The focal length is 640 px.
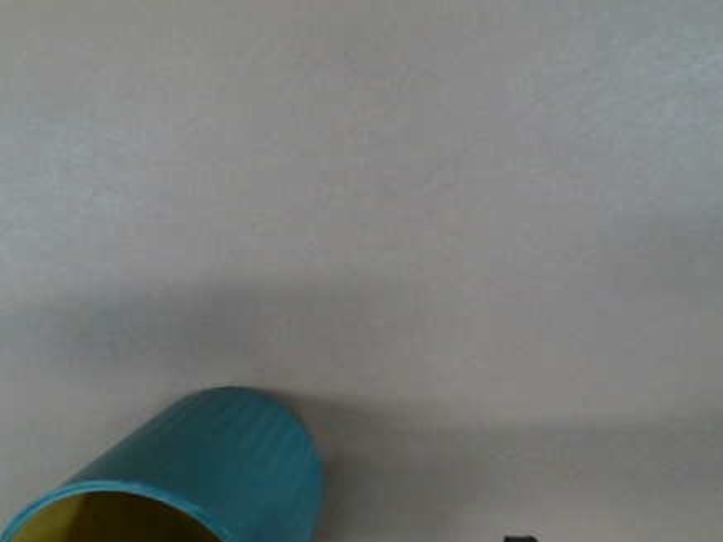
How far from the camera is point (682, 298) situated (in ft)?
0.751

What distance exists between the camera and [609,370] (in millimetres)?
234

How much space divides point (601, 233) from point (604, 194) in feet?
0.046

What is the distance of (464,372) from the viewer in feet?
0.785

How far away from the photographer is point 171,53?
0.235 meters

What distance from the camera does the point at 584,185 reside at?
228 mm

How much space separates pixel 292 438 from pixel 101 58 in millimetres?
154

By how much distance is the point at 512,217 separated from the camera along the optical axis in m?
0.232

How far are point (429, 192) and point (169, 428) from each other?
0.121 meters

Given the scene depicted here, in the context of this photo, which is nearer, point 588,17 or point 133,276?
point 588,17

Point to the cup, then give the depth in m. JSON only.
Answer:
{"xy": [219, 456], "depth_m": 0.185}

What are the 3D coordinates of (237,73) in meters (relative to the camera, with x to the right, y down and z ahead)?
(-0.045, -0.071, 0.235)

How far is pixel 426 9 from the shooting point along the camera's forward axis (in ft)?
0.747

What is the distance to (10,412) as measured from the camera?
25.5 cm

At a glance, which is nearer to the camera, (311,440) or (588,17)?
(588,17)

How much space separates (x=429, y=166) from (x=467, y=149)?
15 millimetres

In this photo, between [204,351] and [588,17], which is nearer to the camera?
[588,17]

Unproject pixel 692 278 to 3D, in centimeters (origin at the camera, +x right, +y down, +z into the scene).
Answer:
(11.8, 0.3, 22.8)
